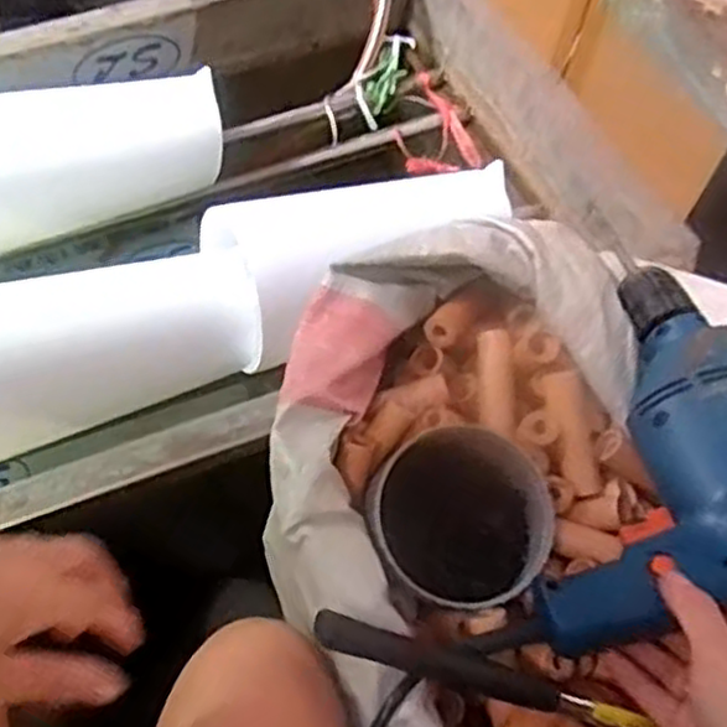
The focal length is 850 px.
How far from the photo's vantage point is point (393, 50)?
931mm

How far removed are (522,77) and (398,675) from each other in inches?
23.10

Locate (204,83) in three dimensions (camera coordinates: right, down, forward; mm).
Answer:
(-140, -240, 750)

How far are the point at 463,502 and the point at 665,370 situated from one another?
0.145 metres

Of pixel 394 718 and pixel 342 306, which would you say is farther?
pixel 342 306

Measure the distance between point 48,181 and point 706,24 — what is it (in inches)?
19.75

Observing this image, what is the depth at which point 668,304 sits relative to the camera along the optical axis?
23.50 inches

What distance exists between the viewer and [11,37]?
0.770 meters

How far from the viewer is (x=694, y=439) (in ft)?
1.720

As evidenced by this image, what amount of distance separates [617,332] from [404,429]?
0.152 metres

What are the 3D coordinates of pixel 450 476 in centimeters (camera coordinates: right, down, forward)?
(5.3, 7.3, 55.6)

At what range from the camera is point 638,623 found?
1.575ft

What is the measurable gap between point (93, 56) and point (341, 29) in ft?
0.879

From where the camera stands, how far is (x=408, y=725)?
0.447 m

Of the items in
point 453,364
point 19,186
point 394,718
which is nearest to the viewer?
point 394,718

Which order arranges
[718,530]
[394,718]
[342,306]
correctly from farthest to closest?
[342,306] → [718,530] → [394,718]

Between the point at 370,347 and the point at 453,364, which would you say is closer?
the point at 370,347

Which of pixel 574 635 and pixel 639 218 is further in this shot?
pixel 639 218

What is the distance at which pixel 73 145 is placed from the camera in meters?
0.705

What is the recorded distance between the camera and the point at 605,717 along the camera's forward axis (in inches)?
18.59

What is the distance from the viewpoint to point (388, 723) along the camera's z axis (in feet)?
1.479

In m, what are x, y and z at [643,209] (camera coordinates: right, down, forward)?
(0.233, -0.127, 0.784)

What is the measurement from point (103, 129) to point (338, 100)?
27.9 cm
